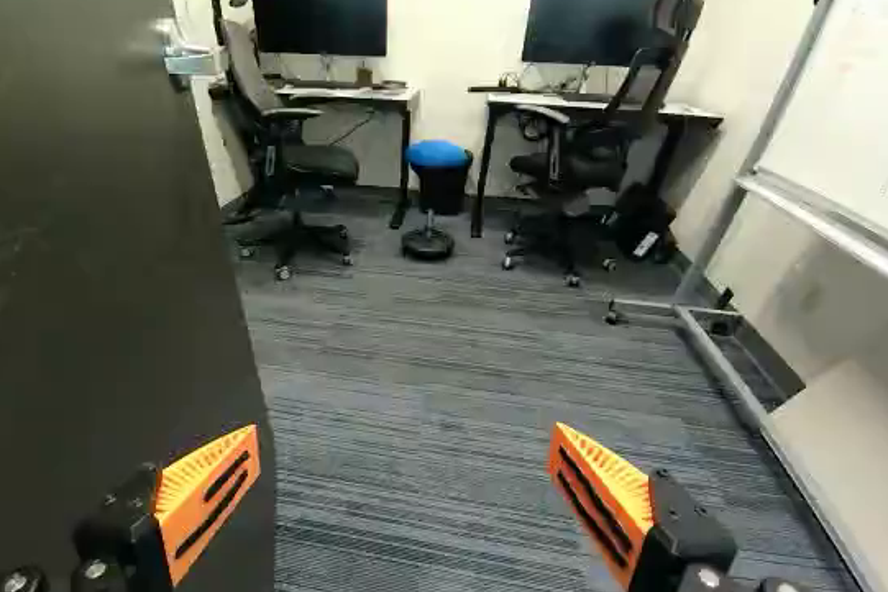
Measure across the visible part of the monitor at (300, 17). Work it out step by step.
Real span ≈ 81.0 cm
Edge pixels: (254, 16), (385, 19)
Span in pixels = √((385 - 254)² + (19 - 16)²) = 131 px
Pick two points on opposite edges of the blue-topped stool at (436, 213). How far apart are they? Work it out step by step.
Real span ≈ 63.0 cm
Edge pixels: (435, 260), (439, 140)
Span in pixels = √((439 - 435)² + (260 - 140)²) = 120 px
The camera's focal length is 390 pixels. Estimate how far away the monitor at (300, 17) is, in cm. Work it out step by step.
Depth = focal length × real span / span in pixels = 390 × 81.0 / 131 = 241.1 cm
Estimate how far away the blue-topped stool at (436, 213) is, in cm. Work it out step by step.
Depth = focal length × real span / span in pixels = 390 × 63.0 / 120 = 204.8 cm
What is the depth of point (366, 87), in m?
2.553
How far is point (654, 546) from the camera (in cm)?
11.1
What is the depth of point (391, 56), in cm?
257.7
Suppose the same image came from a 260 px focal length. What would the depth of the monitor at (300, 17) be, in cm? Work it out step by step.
Depth = focal length × real span / span in pixels = 260 × 81.0 / 131 = 160.8 cm
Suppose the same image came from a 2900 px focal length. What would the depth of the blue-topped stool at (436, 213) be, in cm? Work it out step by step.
Depth = focal length × real span / span in pixels = 2900 × 63.0 / 120 = 1522.5 cm
